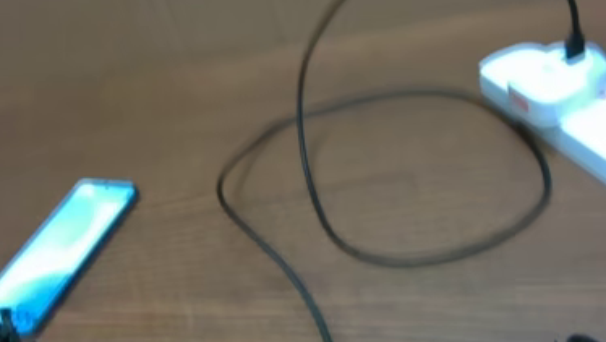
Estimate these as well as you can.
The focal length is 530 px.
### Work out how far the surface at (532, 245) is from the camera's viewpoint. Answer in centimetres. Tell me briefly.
From the lens, the surface at (532, 245) is about 34.6 centimetres away.

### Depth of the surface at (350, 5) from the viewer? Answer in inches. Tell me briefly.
The distance between the lens and the surface at (350, 5) is 24.3 inches.

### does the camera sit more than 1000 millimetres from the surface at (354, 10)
no

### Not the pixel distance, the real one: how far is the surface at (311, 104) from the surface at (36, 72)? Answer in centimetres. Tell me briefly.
From the surface at (311, 104) to the surface at (36, 72) it is 44.2 centimetres.

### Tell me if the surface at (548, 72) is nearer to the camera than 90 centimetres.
yes

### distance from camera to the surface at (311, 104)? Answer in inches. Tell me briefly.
The surface at (311, 104) lies at roughly 21.1 inches from the camera.

